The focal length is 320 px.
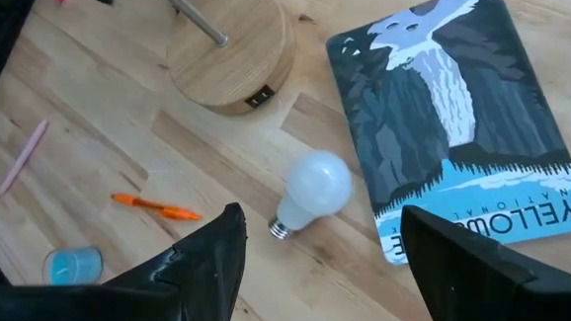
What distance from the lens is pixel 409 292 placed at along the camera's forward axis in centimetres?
26.6

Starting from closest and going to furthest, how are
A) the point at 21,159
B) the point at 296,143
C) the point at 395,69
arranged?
the point at 395,69
the point at 296,143
the point at 21,159

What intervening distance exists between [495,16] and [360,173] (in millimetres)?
165

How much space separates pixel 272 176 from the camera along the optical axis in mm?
326

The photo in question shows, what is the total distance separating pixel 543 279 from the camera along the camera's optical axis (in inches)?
2.31

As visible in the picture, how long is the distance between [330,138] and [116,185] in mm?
276

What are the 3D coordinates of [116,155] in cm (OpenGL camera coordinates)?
(-21.3, 0.6, -41.0)

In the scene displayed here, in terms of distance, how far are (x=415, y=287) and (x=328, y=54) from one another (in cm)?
22.0

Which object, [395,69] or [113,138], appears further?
[113,138]

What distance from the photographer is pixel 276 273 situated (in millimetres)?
313

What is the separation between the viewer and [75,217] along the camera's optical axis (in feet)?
1.38

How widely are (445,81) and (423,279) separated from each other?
22.3 cm

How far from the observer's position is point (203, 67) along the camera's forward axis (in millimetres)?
329

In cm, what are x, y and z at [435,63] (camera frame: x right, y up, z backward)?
(12.7, 8.2, -26.8)

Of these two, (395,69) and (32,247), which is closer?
(395,69)

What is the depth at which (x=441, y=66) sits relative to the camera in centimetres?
26.6

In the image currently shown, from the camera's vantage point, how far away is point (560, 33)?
0.795 ft

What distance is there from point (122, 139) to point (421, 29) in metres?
0.36

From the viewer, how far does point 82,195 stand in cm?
42.3

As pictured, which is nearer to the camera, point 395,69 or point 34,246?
point 395,69

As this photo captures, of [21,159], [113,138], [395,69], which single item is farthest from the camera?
[21,159]

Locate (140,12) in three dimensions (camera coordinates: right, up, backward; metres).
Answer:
(-0.187, 0.192, -0.421)

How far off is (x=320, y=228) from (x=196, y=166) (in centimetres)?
15.7
